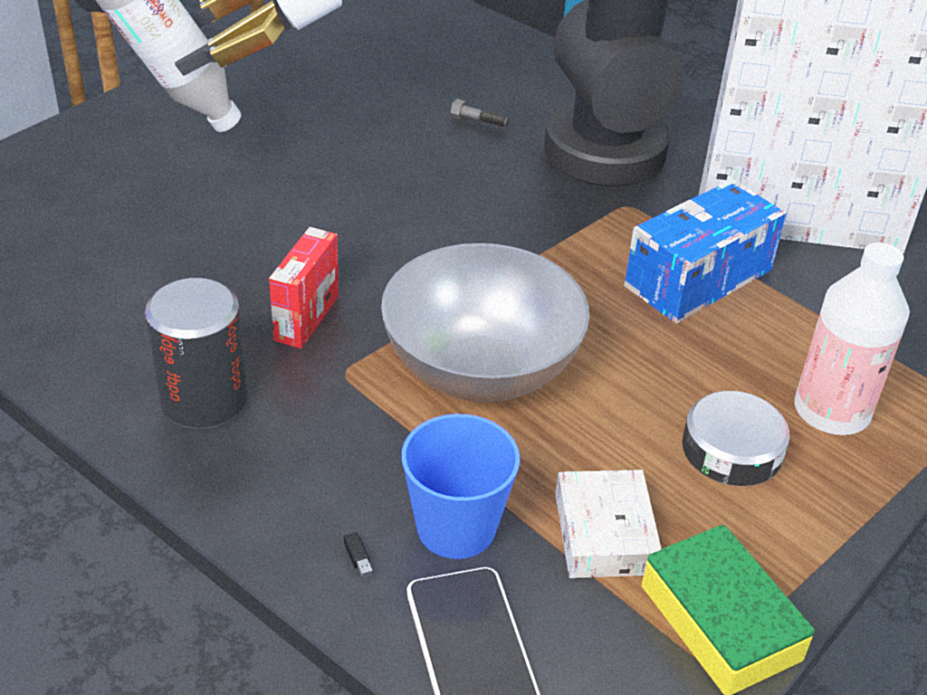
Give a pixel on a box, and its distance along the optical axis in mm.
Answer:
(304,287), 1125 mm

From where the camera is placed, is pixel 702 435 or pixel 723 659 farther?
pixel 702 435

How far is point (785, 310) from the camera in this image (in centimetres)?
122.8

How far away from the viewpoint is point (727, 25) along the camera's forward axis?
2.997 meters

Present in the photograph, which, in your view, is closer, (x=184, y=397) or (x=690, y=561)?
(x=690, y=561)

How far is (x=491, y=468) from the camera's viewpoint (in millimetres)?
1000

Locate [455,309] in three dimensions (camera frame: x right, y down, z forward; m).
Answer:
(-0.007, -0.035, 1.181)

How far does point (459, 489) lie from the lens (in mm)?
1025

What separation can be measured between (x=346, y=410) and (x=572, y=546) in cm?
24.9

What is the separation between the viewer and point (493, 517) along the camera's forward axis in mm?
960

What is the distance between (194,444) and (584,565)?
34.1cm

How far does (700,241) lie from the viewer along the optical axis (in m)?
1.185

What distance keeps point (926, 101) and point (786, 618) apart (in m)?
0.544

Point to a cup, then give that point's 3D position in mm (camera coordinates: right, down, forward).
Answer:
(459,471), at (-3, 99, 1015)

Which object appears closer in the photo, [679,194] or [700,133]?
[679,194]

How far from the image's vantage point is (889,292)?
102.2cm

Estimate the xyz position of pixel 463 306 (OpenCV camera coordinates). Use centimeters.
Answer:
(0.0, -3.8, 118.2)

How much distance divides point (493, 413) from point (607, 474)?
131mm

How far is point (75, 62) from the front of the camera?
246.9cm
